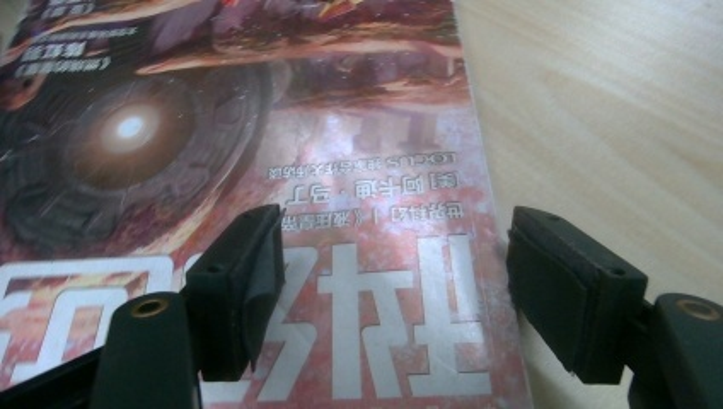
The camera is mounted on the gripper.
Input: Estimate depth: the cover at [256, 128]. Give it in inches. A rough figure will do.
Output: 5 in
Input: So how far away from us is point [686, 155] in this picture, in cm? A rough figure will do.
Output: 12 cm
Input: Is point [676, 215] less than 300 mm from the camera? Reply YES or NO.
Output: YES
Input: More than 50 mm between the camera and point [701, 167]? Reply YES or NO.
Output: YES
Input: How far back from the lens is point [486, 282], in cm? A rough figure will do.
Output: 9 cm
